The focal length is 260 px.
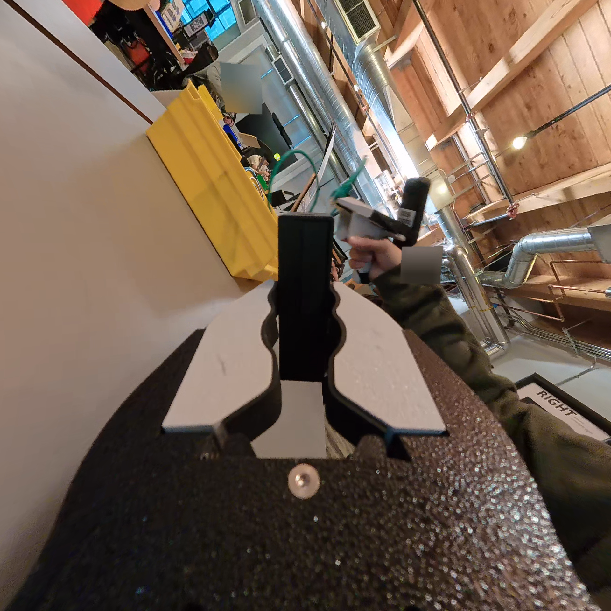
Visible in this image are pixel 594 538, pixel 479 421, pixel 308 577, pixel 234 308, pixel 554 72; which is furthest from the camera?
pixel 554 72

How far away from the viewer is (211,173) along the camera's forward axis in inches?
15.01

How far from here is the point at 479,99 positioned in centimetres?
254.6

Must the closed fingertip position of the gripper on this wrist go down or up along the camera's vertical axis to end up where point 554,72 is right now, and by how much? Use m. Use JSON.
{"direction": "up", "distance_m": 2.022}

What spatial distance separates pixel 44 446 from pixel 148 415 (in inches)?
2.69

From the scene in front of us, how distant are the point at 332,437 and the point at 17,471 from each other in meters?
0.406

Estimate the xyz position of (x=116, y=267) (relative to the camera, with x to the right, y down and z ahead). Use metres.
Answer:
(-0.133, -0.027, 0.181)

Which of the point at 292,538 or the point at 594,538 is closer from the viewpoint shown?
the point at 292,538

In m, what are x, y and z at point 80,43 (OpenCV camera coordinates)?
(-0.316, -0.367, 0.359)

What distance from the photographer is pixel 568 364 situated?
297.7 cm

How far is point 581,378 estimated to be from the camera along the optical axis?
275.4 cm

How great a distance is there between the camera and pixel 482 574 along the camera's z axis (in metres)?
0.039

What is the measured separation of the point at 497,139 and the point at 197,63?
3.694 metres

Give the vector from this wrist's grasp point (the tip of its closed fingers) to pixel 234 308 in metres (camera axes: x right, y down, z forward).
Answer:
(-0.028, 0.012, -0.040)

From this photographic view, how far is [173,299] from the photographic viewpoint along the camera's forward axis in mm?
221

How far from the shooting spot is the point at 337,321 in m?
0.097

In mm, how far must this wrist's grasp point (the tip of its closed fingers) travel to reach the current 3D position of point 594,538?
395

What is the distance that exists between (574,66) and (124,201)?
3538 mm

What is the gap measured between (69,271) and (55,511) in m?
0.116

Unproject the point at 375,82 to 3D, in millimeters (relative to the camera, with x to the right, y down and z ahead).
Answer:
(874, -2805, 3221)

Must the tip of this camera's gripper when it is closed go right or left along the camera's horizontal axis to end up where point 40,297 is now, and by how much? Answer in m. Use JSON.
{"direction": "left", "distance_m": 0.126}

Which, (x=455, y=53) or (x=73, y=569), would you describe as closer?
(x=73, y=569)

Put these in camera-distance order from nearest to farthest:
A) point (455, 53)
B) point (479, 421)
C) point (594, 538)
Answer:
1. point (479, 421)
2. point (594, 538)
3. point (455, 53)

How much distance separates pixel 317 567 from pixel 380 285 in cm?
43.5

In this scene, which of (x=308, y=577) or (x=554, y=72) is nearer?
(x=308, y=577)

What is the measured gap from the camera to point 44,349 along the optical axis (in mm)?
112

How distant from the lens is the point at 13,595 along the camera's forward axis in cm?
7.2
